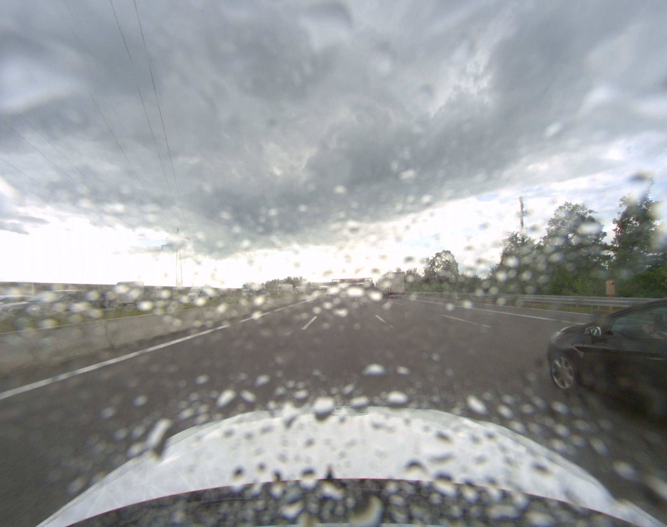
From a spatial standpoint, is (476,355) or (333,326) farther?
(333,326)

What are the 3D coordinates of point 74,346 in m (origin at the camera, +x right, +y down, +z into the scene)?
(-6.26, 2.00, 7.61)

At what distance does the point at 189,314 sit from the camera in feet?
44.1

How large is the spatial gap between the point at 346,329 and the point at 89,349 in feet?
25.7

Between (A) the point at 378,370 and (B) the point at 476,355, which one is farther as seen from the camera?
(B) the point at 476,355

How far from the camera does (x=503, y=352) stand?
6.92m

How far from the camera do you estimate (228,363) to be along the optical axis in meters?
6.51

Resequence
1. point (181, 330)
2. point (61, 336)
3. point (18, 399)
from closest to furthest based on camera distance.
point (18, 399) → point (61, 336) → point (181, 330)

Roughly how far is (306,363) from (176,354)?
11.9 feet

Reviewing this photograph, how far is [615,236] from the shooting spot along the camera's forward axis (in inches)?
1273

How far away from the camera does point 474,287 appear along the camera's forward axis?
158ft

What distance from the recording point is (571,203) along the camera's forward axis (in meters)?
43.8

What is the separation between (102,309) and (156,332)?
5410mm

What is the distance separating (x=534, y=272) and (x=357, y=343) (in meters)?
30.9

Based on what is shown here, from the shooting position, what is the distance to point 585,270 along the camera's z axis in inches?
1168

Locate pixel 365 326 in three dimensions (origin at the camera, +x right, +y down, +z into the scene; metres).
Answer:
(1.29, 2.56, 12.68)

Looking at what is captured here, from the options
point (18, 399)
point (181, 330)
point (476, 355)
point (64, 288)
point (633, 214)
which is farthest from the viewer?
point (64, 288)

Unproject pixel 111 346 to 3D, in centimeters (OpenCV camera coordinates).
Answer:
(-611, 228, 864)

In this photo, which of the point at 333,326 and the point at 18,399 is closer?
the point at 18,399

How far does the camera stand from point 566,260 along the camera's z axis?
3691cm

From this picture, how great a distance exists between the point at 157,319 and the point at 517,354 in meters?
11.2

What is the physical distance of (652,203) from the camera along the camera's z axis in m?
30.3

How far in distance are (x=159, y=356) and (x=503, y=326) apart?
11.4 meters
